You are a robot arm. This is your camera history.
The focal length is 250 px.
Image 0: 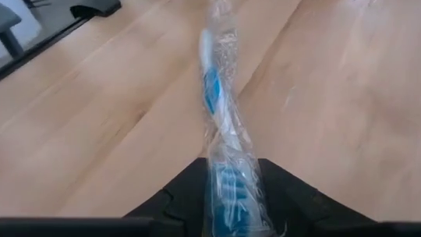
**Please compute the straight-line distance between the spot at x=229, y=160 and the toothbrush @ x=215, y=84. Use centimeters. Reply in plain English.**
Between the spot at x=229, y=160 and the toothbrush @ x=215, y=84, the distance is 5.3 cm.

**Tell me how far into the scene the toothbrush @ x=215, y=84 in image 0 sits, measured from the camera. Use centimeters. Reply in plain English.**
In camera coordinates, the toothbrush @ x=215, y=84 in image 0 has a depth of 13.6 cm.

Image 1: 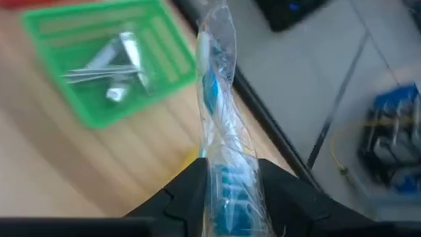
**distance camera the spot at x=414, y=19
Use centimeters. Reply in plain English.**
From the lens, the spot at x=414, y=19 is about 520.0 cm away.

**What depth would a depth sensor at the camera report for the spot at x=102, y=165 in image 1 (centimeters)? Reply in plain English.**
Looking through the camera, the spot at x=102, y=165 in image 1 is about 26.3 cm away.

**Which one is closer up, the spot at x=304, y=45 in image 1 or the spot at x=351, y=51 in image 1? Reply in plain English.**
The nearer to the camera, of the spot at x=304, y=45 in image 1 and the spot at x=351, y=51 in image 1, is the spot at x=304, y=45 in image 1.

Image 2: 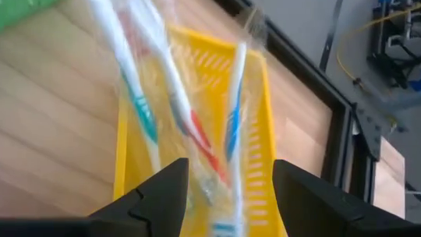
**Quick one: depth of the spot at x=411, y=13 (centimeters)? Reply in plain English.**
From the lens, the spot at x=411, y=13 is about 239.2 cm away.

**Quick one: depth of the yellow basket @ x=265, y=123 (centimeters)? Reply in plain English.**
In this image, the depth of the yellow basket @ x=265, y=123 is roughly 19.5 cm.

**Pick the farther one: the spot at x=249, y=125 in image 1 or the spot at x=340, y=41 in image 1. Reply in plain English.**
Of the spot at x=249, y=125 in image 1 and the spot at x=340, y=41 in image 1, the one sitting further away is the spot at x=340, y=41 in image 1.

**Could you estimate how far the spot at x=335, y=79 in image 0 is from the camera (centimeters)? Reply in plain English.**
In camera coordinates, the spot at x=335, y=79 in image 0 has a depth of 13.9 cm.

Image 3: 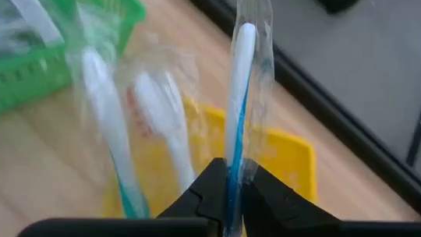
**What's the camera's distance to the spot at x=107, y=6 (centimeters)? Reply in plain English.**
From where the picture was taken, the spot at x=107, y=6 is about 18.9 cm away.

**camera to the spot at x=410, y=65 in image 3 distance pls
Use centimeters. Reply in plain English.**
The spot at x=410, y=65 in image 3 has a depth from the camera of 186.5 cm.

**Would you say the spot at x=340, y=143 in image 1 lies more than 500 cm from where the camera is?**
nope

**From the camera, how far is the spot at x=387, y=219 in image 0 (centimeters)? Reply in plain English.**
The spot at x=387, y=219 in image 0 lies at roughly 8.8 cm from the camera.

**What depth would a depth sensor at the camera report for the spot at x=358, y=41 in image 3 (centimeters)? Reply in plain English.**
As far as I can tell, the spot at x=358, y=41 in image 3 is 177.6 cm from the camera.

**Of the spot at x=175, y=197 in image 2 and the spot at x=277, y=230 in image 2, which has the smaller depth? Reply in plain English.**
Comparing the spot at x=175, y=197 in image 2 and the spot at x=277, y=230 in image 2, the smaller distance from the camera belongs to the spot at x=175, y=197 in image 2.

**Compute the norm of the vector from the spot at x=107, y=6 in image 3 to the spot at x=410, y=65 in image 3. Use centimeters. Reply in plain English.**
The spot at x=107, y=6 in image 3 and the spot at x=410, y=65 in image 3 sit about 231.4 cm from each other.

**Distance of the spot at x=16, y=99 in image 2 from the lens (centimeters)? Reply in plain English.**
The estimated depth of the spot at x=16, y=99 in image 2 from the camera is 16.3 cm.

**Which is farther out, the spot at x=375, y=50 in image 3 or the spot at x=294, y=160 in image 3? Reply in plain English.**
Comparing the spot at x=294, y=160 in image 3 and the spot at x=375, y=50 in image 3, the more distant object is the spot at x=375, y=50 in image 3.

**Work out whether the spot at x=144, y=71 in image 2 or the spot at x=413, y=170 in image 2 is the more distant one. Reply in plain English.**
Between the spot at x=413, y=170 in image 2 and the spot at x=144, y=71 in image 2, the one that lies farther from the camera is the spot at x=413, y=170 in image 2.

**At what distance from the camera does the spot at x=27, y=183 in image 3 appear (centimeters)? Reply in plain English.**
Looking through the camera, the spot at x=27, y=183 in image 3 is about 15.2 cm away.

